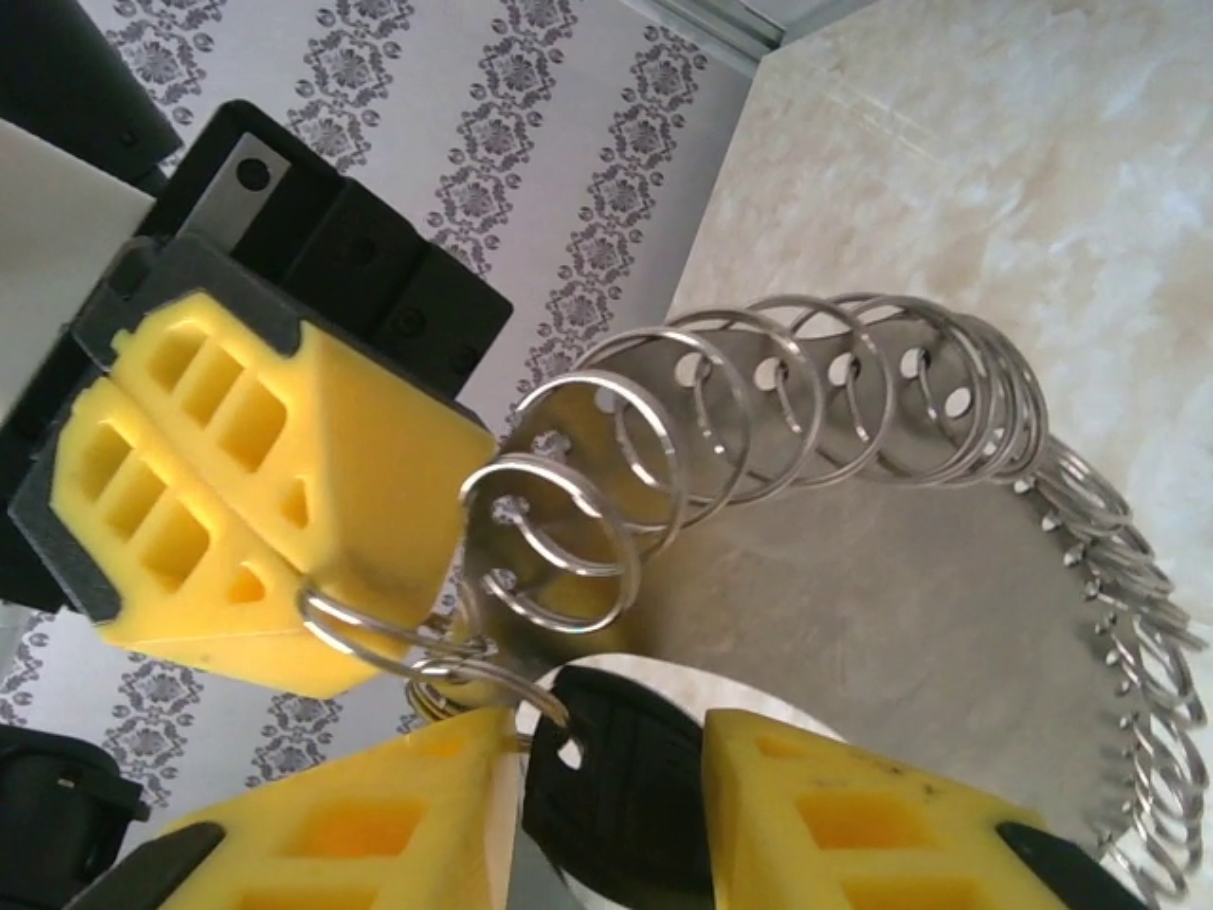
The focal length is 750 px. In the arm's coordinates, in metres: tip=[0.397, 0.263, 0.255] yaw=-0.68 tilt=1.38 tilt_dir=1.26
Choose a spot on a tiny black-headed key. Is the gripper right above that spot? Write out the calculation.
Tiny black-headed key: pixel (616, 819)
Spot straight below the gripper: (611, 744)
Error right in the picture ≈ -0.005 m
Error up in the picture ≈ -0.007 m
Picture right, in the arm's axes = (cos(yaw), sin(yaw)) = (cos(-0.68), sin(-0.68)) = (0.778, -0.629)
Picture up, in the arm's axes = (-sin(yaw), cos(yaw)) = (0.629, 0.778)
Move = error right * picture right + error up * picture up = -0.005 * (0.778, -0.629) + (-0.007) * (0.629, 0.778) = (-0.008, -0.002) m
Goal = tip + move = (0.397, 0.263) + (-0.008, -0.002) = (0.389, 0.261) m
Distance to move = sqrt((-0.008)^2 + (-0.002)^2) = 0.008 m
Lined up (within 0.02 m)? 0.008 < 0.02, so yes
